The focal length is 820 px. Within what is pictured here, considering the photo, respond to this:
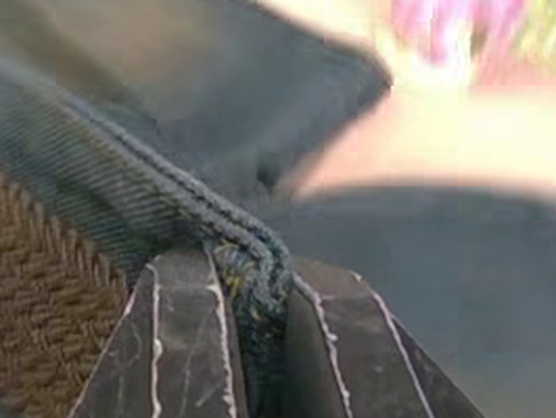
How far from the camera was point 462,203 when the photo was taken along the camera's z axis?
373 mm

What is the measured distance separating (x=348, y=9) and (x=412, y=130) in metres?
0.130

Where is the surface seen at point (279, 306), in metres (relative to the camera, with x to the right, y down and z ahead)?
(0.000, 0.010, 0.089)

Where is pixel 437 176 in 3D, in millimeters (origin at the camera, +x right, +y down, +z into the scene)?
(74, -15, 390)

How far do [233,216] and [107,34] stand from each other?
0.293 meters

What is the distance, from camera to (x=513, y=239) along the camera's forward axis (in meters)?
0.368

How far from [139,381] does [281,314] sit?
0.079 feet

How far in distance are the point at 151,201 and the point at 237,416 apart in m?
0.047

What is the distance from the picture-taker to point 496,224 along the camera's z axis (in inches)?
14.60

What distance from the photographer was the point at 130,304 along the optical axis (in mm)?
79

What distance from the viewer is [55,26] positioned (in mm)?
352

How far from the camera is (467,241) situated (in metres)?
0.354

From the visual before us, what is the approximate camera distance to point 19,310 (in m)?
0.119

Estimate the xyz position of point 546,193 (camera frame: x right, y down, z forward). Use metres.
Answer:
(0.128, -0.008, 0.409)

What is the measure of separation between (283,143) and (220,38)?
0.084 m

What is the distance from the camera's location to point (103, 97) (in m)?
0.331

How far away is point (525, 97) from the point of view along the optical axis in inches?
19.41

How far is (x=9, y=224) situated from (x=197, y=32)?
0.973 feet
